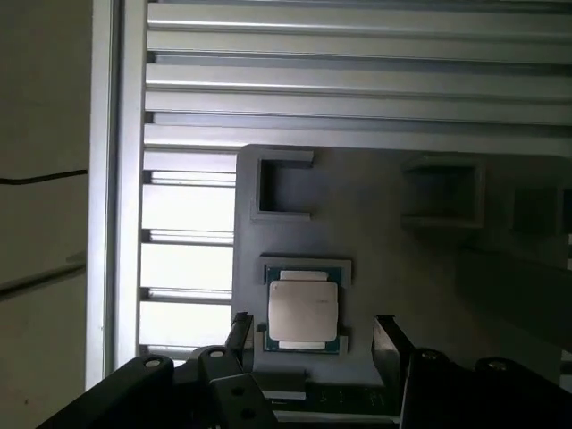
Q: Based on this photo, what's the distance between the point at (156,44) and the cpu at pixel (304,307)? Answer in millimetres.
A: 196 millimetres
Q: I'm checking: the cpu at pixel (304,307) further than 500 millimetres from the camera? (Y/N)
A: N
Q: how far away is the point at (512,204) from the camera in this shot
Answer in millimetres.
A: 227 millimetres
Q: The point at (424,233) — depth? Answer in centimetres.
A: 22.7 centimetres
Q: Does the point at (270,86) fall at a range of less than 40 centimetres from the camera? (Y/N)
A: Y
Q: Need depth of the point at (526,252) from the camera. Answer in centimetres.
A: 22.8 centimetres
